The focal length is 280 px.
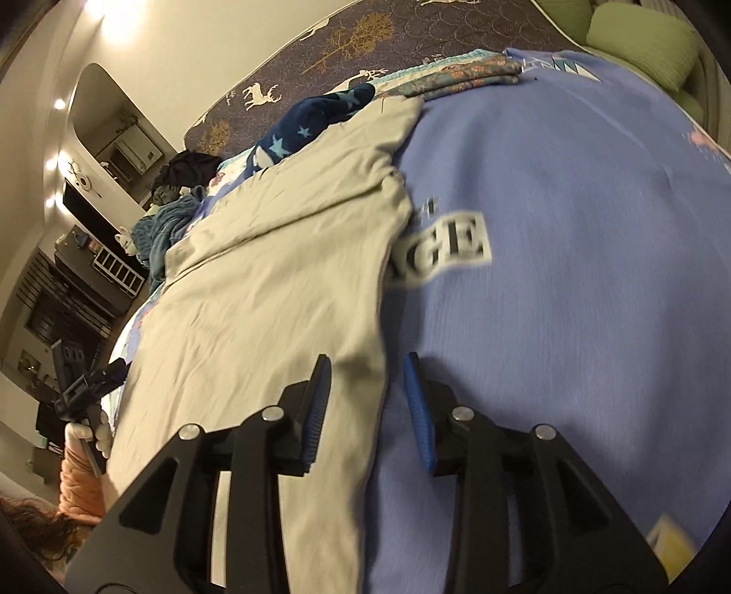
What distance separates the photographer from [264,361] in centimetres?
16.6

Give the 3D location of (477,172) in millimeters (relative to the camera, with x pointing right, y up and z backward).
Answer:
(77, 82, -172)

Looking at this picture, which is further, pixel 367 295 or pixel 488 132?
pixel 488 132

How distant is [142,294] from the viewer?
10.457 ft

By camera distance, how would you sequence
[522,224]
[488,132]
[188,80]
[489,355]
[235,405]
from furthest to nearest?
[188,80] > [488,132] > [235,405] > [522,224] > [489,355]

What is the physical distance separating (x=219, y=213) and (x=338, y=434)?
1.562ft

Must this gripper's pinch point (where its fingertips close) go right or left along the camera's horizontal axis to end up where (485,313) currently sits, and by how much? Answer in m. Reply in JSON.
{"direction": "right", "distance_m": 0.051}

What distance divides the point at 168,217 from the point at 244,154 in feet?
1.43

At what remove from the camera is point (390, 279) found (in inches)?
6.10

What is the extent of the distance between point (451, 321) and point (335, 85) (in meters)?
1.07

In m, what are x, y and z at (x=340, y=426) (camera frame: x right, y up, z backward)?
(-0.011, -0.061, -0.114)

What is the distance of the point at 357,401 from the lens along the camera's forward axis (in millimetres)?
118

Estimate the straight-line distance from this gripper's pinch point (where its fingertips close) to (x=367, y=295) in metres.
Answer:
0.04

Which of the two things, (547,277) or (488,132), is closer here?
(547,277)

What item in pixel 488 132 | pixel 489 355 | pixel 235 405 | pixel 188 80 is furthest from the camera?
pixel 188 80

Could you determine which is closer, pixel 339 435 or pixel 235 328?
pixel 339 435

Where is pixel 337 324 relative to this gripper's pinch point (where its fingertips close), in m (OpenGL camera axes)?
(-0.016, 0.018, -0.021)

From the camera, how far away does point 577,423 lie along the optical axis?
2.79 inches

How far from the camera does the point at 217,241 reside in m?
0.36

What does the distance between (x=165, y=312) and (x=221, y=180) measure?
40.36 inches

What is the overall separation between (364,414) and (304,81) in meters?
1.30

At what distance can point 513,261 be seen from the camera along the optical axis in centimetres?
12.3

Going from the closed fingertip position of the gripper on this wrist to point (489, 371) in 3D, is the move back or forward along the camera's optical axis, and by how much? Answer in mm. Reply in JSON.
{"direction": "back", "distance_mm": 28}

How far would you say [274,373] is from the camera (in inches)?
6.12

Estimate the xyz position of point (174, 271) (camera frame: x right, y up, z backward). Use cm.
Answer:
(-33.2, 3.1, -40.4)

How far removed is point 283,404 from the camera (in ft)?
0.28

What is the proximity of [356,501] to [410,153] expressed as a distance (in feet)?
0.84
